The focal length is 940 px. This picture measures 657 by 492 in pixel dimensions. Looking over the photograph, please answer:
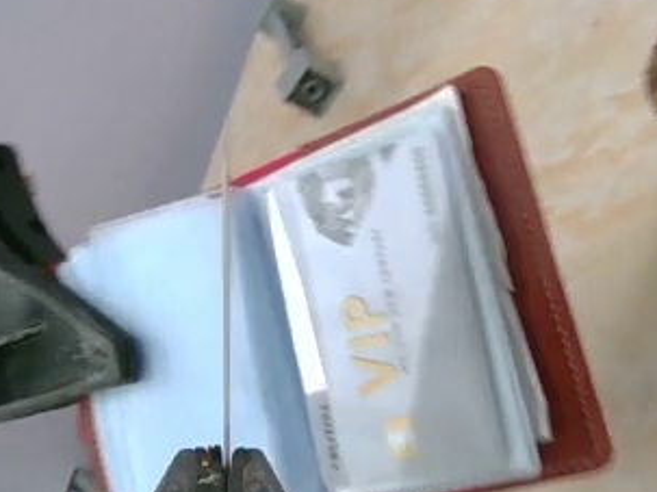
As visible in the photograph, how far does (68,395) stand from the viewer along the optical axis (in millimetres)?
279

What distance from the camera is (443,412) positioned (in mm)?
229

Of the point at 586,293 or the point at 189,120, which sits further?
the point at 189,120

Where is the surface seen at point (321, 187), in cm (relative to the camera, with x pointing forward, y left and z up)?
(25.0, 0.2, 1.5)

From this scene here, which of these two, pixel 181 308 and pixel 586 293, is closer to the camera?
pixel 181 308

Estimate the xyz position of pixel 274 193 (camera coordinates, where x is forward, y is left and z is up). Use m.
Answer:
(0.259, 0.015, 0.014)

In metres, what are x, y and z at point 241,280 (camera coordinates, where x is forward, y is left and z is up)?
(0.260, 0.025, -0.010)

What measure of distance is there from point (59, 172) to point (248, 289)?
1.961ft

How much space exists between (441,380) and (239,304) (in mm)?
62

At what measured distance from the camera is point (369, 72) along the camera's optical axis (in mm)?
647

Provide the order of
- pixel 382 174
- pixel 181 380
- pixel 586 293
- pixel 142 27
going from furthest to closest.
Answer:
1. pixel 142 27
2. pixel 586 293
3. pixel 181 380
4. pixel 382 174

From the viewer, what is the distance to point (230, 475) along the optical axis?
0.125m

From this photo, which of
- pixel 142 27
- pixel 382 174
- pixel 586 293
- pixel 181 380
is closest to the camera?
pixel 382 174

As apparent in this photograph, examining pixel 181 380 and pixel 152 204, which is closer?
pixel 181 380

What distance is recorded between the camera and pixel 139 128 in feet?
2.785

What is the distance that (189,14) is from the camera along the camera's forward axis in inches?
34.29

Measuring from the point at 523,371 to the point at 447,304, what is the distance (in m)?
0.024

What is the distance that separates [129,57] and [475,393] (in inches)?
26.97

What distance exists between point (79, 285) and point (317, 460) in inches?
3.75

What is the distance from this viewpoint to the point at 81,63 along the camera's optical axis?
82.2 centimetres

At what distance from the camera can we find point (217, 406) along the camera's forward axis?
0.261 metres

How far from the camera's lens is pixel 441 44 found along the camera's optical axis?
0.582 meters

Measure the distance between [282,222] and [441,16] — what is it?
1.217 feet
